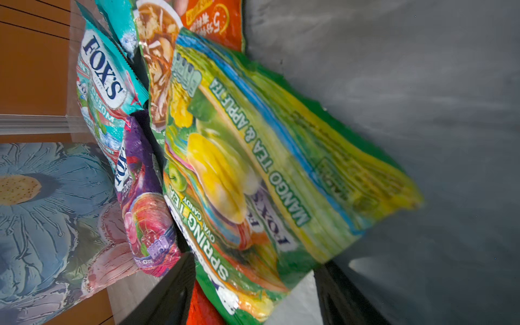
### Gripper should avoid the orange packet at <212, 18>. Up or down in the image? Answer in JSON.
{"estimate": "down"}

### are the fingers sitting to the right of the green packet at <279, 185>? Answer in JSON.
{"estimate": false}

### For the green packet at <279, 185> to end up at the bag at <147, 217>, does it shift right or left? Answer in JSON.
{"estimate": "left"}

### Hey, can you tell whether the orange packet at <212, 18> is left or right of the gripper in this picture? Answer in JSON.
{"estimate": "left"}

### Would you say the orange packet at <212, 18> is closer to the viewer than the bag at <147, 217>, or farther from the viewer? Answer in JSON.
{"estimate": "closer"}

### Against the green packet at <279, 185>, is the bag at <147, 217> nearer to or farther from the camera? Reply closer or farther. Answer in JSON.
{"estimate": "farther"}

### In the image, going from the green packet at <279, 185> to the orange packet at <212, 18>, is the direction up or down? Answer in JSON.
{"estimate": "up"}

